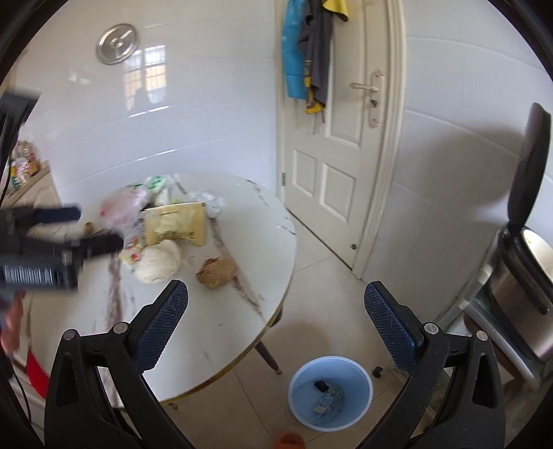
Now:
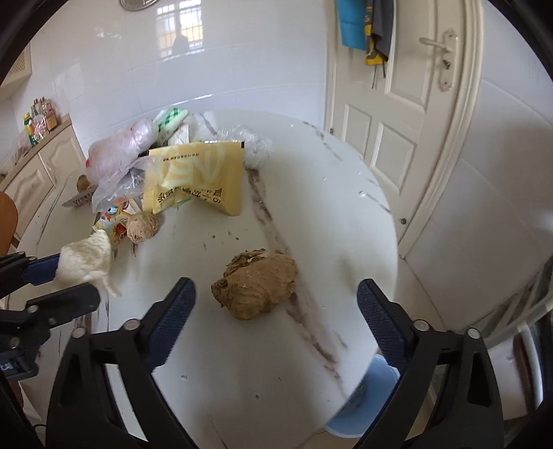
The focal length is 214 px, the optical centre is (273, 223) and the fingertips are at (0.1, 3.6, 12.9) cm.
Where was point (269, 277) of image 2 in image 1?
[223, 268]
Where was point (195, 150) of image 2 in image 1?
[176, 209]
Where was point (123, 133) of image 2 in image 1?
[127, 194]
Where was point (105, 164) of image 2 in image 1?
[118, 216]
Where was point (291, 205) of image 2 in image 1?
[234, 238]
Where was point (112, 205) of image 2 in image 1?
[129, 241]
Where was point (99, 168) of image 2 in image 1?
[113, 217]
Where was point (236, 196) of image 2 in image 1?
[203, 235]
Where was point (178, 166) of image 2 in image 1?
[166, 219]
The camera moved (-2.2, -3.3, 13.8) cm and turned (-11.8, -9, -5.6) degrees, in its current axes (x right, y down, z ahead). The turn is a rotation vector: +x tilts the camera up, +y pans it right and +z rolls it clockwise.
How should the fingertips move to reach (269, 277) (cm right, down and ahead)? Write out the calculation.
In image 1: (223, 268)
Lens distortion: small
Corrected for the turn = (223, 268) rotated by (11.8, 9, 5.6) degrees = (256, 219)
Disparity in y = 219 - 277 = -58 px
Pixels from centre = 219 - 223 = -4 px
Depth = (focal length × move down - pixels from centre × move ahead) / disparity = (214 × (-3.3) - (-4) × 13.8) / (-58) = (-706.2 - (-55.2)) / (-58) = -651 / (-58) = 11.2 cm
Right of the camera = (x - centre x) × depth / focal length = (269 - 273) × 11.2 / 214 = -0.2 cm
Down from the camera = (y - centre y) × depth / focal length = (277 - 223) × 11.2 / 214 = 2.8 cm
Offset = (right, down, depth) - fingertips = (-0.2, 2.8, 11.2) - (0.1, 3.6, 12.9) = (-0.3, -0.8, -1.7) cm
If I closed now, would that point be between the fingertips? maybe
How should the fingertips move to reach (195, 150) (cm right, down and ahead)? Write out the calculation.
In image 1: (176, 209)
Lens distortion: too large to triangulate
Estimated depth ≈ 17.6 cm
Right of the camera ≈ -7.1 cm
Down from the camera ≈ -6.6 cm
Offset = (right, down, depth) - fingertips = (-7.1, -6.6, 17.6) - (0.1, 3.6, 12.9) = (-7.2, -10.2, 4.7) cm
If I closed now, would that point be between the fingertips? no
